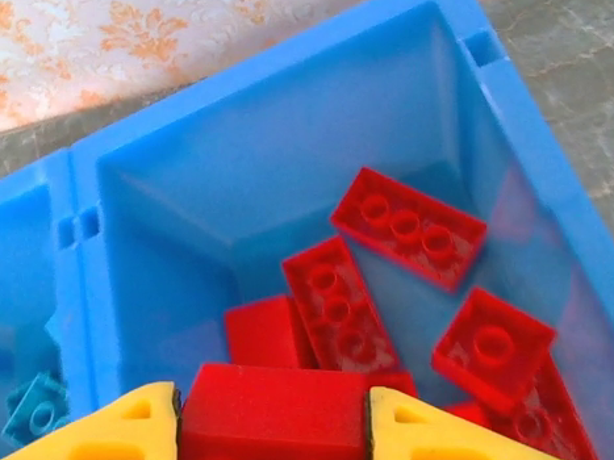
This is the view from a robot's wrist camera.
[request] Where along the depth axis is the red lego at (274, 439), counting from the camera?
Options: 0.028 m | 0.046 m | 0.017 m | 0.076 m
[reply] 0.076 m
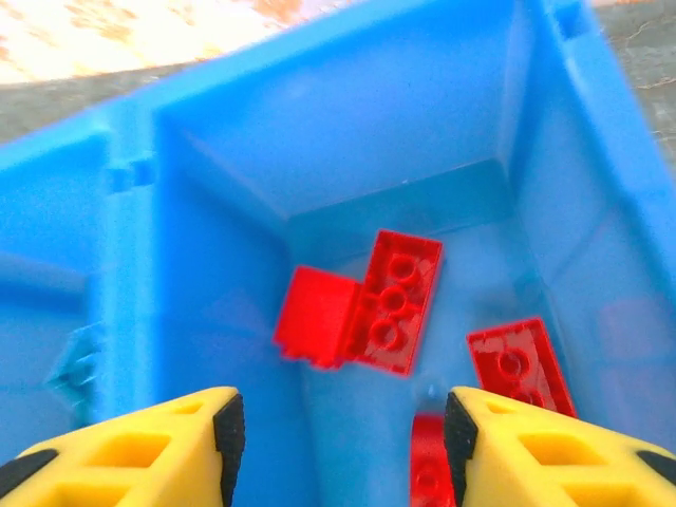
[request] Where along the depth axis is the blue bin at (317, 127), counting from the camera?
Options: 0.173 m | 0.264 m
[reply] 0.173 m
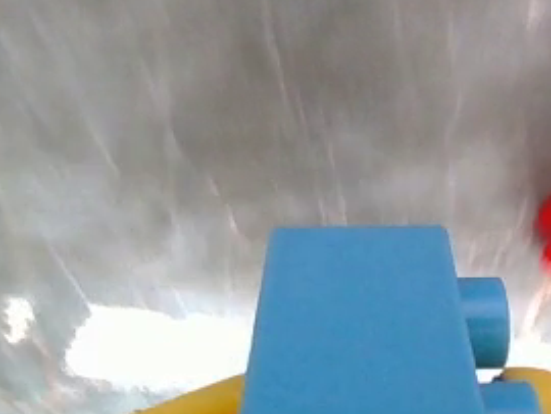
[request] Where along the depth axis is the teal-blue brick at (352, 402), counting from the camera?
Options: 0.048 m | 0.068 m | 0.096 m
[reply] 0.068 m
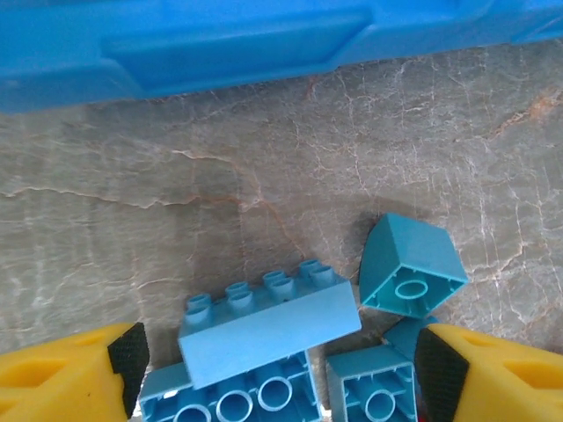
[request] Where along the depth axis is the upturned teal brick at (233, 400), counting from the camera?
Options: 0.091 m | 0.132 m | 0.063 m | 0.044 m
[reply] 0.132 m
